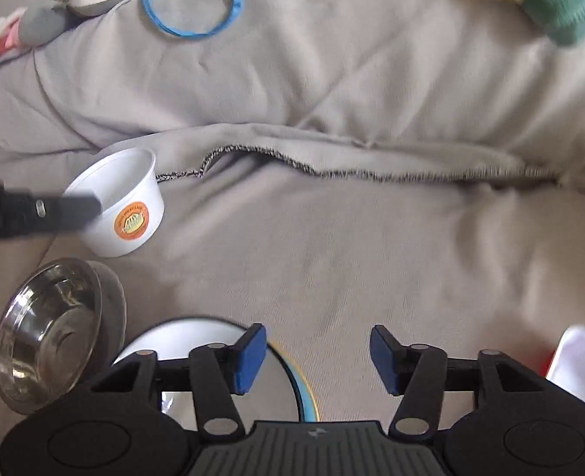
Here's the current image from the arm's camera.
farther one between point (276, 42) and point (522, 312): point (276, 42)
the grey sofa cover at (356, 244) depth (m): 0.343
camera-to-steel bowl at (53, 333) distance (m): 0.287
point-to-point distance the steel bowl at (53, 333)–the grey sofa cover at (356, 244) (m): 0.364
